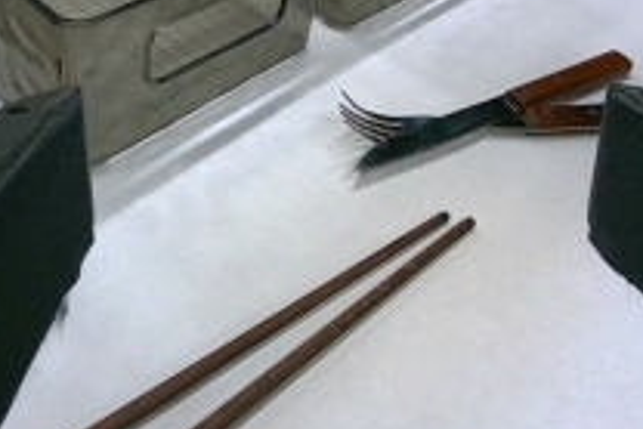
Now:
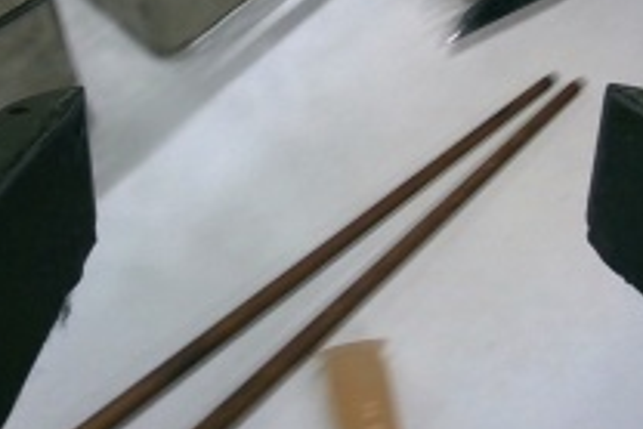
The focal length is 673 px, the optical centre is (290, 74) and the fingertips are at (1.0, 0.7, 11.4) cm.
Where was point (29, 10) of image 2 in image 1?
out of view
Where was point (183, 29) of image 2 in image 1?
[101, 145]
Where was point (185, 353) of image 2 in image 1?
out of view
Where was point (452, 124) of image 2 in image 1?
[350, 251]
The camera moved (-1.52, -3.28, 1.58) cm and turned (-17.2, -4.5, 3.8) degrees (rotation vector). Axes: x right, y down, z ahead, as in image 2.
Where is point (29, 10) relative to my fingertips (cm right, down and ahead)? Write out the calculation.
Match in image 1: out of view, so can't triangulate
Depth ≈ 18.4 cm
Right of the camera = (x - centre x) · depth / focal length = (29 - 290) · 18.4 / 673 = -7.1 cm
Down from the camera = (y - centre y) · depth / focal length = (10 - 74) · 18.4 / 673 = -1.7 cm
From the fingertips = (right, down, depth) - fingertips = (-7.1, -1.7, 18.4) - (1.0, 0.7, 11.4) = (-8.1, -2.4, 7.0) cm
Is that point where the fingertips would close? no
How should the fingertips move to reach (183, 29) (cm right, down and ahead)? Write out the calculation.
Match in image 1: (101, 145)
Lens distortion: small
With the camera's turn undone = (101, 145) rotated by (17.2, 4.5, -3.8) degrees = (154, -48)
Parallax in y = -48 - 29 = -77 px
Pixels from centre = -48 - 74 = -122 px
Depth = (focal length · move down - pixels from centre · move ahead) / parallax = (673 · (-3.28) - (-122) · 1.58) / (-77) = (-2207.44 - (-192.76)) / (-77) = -2014.68 / (-77) = 26.2 cm
Right of the camera = (x - centre x) · depth / focal length = (183 - 290) · 26.2 / 673 = -4.2 cm
Down from the camera = (y - centre y) · depth / focal length = (29 - 74) · 26.2 / 673 = -1.8 cm
From the fingertips = (right, down, depth) - fingertips = (-4.2, -1.8, 26.2) - (1.0, 0.7, 11.4) = (-5.2, -2.5, 14.8) cm
Is that point where the fingertips would close? no
